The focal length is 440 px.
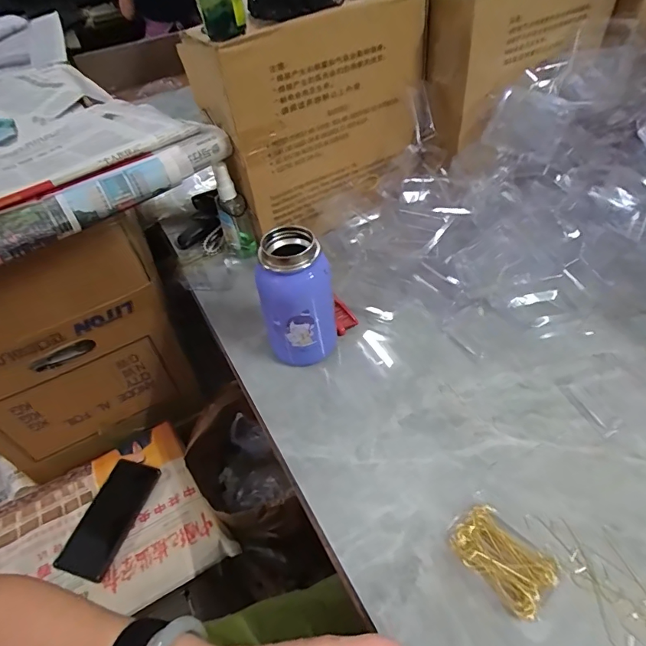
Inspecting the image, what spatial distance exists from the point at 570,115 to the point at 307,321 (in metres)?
0.431

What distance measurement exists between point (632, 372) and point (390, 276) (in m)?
0.279

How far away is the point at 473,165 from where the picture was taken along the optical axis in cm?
64.3

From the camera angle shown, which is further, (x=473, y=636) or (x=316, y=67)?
(x=316, y=67)

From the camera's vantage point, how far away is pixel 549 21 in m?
0.586

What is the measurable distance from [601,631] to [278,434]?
11.40 inches

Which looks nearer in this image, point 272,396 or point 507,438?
point 507,438

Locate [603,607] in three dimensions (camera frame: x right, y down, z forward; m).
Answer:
(0.196, 0.199, 0.309)

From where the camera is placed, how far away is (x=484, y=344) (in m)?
0.489

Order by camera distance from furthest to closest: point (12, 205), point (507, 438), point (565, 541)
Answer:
point (12, 205) → point (507, 438) → point (565, 541)

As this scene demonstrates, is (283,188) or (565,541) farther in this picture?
(283,188)

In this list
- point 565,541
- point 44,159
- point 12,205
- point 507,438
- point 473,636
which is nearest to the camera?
point 473,636

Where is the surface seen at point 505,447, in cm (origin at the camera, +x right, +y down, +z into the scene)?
(16.7, 11.4, 40.5)

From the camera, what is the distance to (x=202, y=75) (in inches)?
20.13

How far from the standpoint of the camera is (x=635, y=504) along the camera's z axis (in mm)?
357

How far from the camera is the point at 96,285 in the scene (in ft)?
2.009

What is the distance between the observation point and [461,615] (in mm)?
316

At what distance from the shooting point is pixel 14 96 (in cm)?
86.1

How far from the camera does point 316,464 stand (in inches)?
16.18

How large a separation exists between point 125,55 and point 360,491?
4.718 feet

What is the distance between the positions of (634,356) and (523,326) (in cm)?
11.0

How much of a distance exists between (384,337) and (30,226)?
1.292ft

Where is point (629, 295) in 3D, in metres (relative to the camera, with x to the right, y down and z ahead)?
(0.353, -0.031, 0.508)
